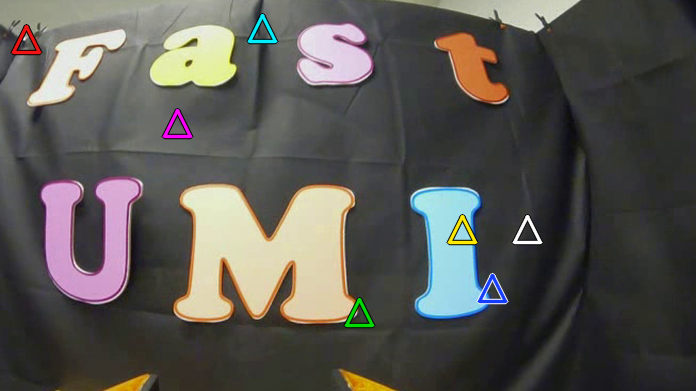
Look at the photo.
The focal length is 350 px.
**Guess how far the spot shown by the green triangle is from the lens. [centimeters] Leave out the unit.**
63

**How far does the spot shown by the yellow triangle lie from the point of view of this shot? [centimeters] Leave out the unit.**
71

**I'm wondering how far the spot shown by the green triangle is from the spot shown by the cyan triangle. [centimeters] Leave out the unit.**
85

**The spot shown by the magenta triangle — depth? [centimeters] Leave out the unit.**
69

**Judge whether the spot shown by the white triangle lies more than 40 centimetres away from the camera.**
yes

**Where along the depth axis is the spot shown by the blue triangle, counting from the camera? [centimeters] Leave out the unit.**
68

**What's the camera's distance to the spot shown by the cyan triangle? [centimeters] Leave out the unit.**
83

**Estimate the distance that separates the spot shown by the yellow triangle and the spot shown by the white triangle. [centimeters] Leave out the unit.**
18

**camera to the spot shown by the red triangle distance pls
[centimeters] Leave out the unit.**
72

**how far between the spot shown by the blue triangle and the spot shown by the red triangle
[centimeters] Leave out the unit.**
175

